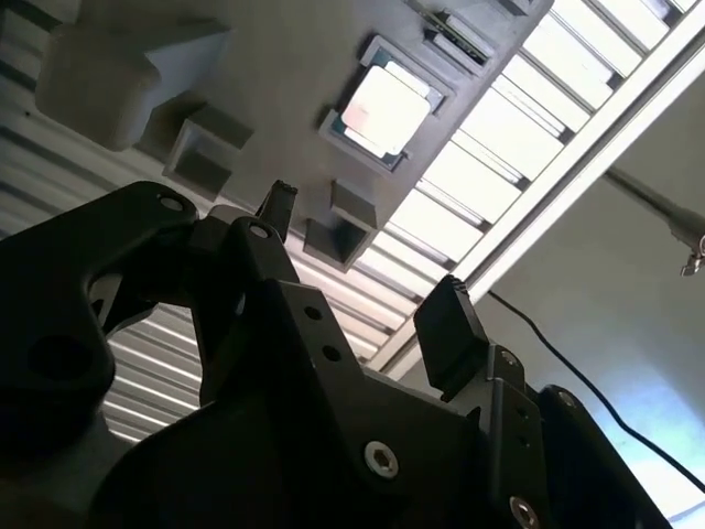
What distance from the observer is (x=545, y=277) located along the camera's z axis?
0.951m

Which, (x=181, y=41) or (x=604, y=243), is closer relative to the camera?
(x=181, y=41)

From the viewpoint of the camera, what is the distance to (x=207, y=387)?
9.2cm

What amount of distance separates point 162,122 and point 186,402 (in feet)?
0.883

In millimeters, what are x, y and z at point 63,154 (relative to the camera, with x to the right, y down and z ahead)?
(-192, -72, 288)

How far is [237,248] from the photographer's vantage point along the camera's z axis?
101 mm

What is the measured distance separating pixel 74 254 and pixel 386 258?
0.886 feet

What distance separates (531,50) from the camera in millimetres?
258

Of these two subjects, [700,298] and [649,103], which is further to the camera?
[700,298]

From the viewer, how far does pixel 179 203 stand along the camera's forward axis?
105 mm

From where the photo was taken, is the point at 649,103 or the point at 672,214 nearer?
the point at 649,103

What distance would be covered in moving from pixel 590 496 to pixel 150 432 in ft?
1.487

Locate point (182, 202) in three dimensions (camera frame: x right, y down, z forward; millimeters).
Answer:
(-41, -15, 105)

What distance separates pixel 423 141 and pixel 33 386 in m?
0.258

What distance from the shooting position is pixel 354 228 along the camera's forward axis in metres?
0.296

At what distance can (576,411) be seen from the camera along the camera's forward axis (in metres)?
0.104

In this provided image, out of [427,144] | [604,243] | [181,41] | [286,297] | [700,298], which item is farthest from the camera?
[700,298]

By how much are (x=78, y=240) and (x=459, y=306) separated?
104 millimetres

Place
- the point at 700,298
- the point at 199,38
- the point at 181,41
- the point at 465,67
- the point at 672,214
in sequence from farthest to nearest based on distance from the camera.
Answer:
the point at 700,298
the point at 672,214
the point at 465,67
the point at 199,38
the point at 181,41

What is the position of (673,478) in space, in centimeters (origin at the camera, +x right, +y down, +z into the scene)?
(144.5, 96.7, 193.7)

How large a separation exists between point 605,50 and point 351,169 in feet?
0.551

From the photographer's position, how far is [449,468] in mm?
75

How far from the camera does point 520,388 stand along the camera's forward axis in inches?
4.24
